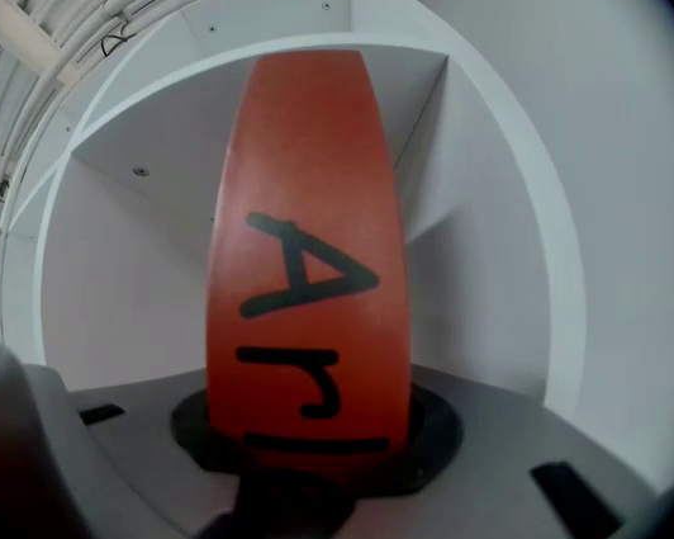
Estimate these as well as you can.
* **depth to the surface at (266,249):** 7.1 cm
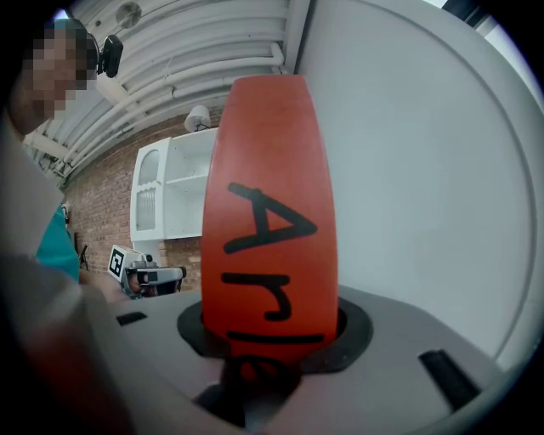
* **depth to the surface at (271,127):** 6.1 cm
